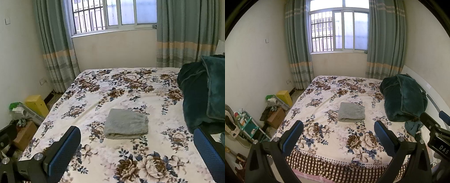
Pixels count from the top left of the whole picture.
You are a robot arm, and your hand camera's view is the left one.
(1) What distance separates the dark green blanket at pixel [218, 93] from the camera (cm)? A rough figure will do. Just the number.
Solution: 73
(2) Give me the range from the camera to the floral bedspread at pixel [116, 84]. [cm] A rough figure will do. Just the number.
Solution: 163
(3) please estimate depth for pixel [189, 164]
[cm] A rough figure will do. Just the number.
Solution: 66
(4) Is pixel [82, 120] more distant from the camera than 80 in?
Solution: No.
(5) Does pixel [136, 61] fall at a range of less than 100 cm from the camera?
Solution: No.
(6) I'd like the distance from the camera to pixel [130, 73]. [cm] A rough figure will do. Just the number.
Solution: 181
